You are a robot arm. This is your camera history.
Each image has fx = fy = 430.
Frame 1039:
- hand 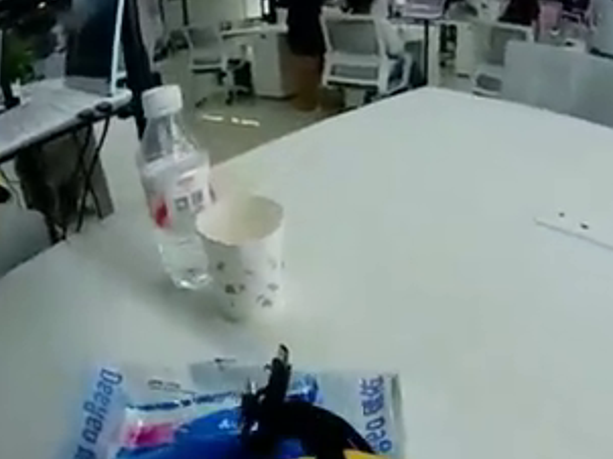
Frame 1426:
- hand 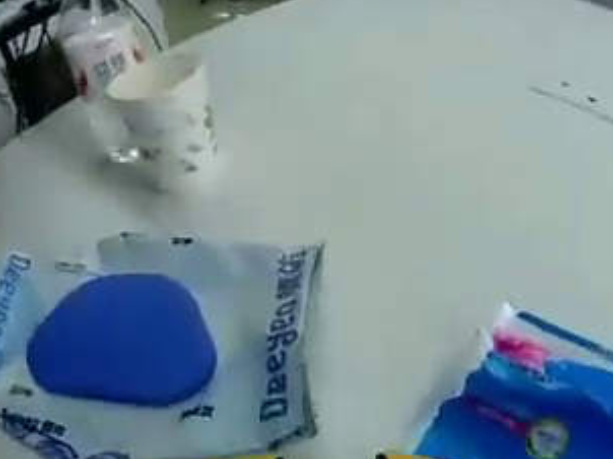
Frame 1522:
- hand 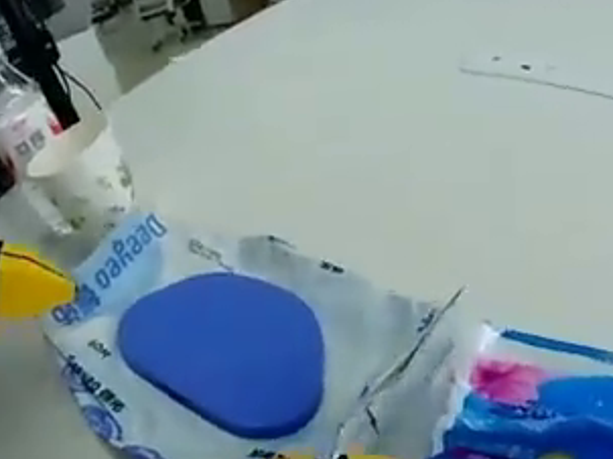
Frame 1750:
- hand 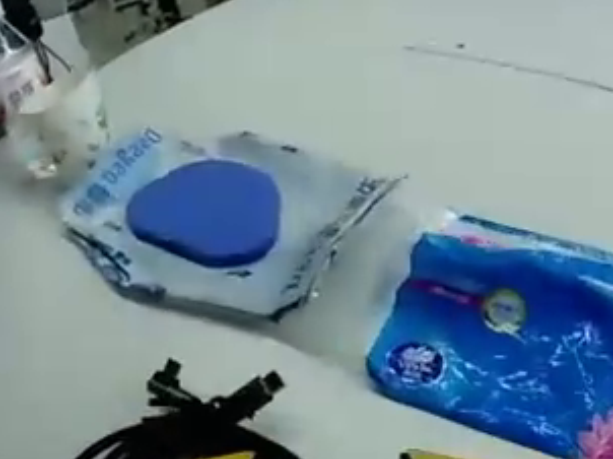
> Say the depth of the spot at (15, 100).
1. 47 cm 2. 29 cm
2.
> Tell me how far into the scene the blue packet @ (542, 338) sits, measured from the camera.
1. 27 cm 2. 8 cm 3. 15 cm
3.
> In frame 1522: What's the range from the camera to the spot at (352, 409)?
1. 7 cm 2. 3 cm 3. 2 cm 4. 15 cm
4.
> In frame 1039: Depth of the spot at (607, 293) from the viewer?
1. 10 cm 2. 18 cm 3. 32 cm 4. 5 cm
3.
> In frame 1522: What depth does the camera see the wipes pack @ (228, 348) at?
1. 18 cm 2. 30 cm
1.
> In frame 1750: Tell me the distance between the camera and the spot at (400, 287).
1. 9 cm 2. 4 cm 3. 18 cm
3.
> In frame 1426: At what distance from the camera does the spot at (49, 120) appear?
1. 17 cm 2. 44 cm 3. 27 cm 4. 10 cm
2.
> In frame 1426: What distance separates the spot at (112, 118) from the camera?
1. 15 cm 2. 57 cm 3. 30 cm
3.
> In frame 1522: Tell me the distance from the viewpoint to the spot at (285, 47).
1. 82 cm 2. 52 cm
2.
